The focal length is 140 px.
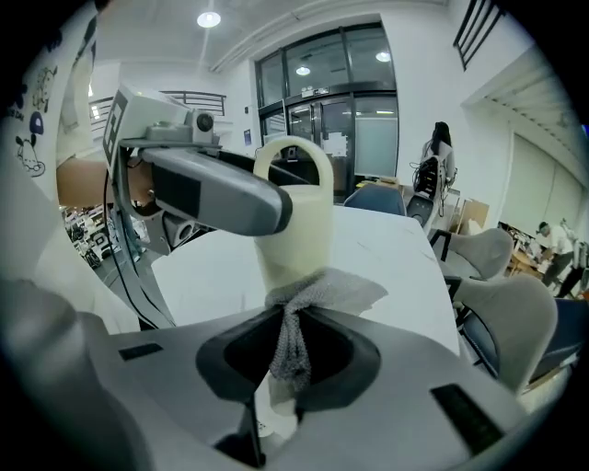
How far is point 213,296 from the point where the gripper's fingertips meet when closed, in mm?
195

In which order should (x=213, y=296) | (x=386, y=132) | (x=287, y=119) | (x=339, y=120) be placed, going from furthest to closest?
(x=287, y=119) → (x=339, y=120) → (x=386, y=132) → (x=213, y=296)

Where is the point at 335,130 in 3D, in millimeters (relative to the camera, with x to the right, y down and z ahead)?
(977, -2409, 2547)

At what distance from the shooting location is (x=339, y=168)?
2.94 meters

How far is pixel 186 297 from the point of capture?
0.22 metres

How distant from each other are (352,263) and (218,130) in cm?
510.4

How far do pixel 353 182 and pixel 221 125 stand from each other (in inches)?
166.96

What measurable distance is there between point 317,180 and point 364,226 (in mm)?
972

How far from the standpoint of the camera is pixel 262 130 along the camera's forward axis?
136.57 inches

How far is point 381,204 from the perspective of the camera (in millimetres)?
834

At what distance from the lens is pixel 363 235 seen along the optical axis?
15.35 inches

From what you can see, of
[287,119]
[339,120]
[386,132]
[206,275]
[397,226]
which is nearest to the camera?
[206,275]

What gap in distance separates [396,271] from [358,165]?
126.45 inches

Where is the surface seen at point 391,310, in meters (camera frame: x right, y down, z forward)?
(0.163, 0.118, 0.181)

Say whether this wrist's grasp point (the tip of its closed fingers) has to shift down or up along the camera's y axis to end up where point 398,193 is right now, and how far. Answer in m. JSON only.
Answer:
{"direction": "up", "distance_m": 0.350}

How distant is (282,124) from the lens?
3.12m

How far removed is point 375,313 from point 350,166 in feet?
10.96

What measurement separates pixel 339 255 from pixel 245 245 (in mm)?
256

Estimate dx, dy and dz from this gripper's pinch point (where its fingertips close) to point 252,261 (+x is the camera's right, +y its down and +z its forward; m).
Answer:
(-0.085, 0.003, 0.213)

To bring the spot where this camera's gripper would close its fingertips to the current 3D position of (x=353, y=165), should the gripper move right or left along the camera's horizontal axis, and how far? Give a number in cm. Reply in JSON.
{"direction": "right", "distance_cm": 139.3}

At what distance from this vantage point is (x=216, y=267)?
306mm

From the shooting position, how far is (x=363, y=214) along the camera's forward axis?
20.84 inches

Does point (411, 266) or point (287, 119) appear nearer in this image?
point (411, 266)

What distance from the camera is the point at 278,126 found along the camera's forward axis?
10.523 feet

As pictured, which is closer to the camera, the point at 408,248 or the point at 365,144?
the point at 408,248

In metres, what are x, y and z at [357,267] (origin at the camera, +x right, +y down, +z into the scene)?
(0.143, 0.063, 0.280)

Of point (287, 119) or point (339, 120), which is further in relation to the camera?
point (287, 119)
